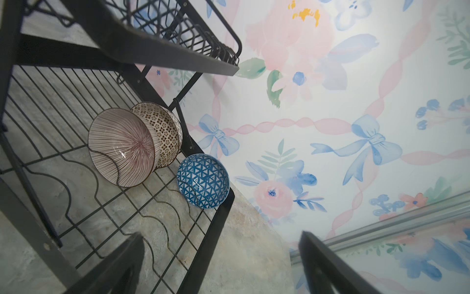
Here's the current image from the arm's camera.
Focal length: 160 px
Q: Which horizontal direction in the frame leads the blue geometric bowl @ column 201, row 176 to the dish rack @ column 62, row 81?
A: left
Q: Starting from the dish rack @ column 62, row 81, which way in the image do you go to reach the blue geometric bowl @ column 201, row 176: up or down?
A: down
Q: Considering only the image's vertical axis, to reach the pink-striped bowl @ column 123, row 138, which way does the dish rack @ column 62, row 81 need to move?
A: down
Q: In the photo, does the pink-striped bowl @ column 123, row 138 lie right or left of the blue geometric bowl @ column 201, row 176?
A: left
